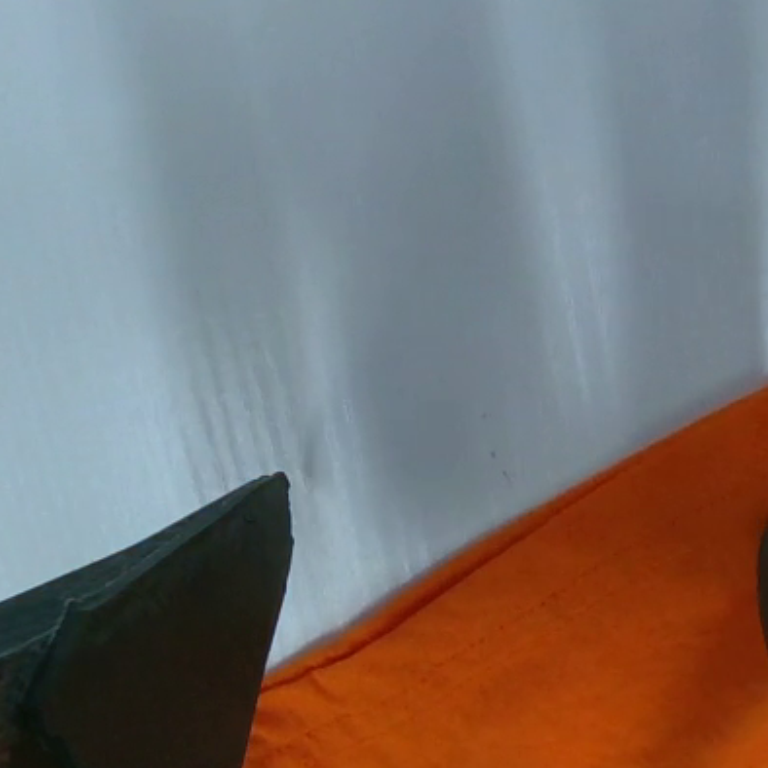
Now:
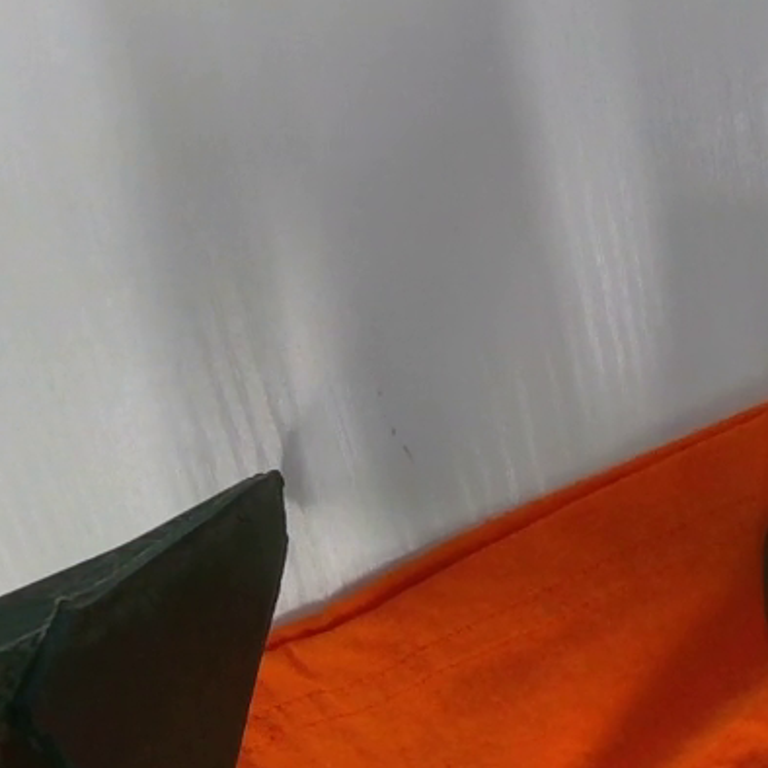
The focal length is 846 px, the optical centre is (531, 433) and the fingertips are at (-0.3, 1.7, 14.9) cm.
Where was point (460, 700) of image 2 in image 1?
[482, 712]
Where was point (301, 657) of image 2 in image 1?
[325, 684]
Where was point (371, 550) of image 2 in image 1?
[384, 566]
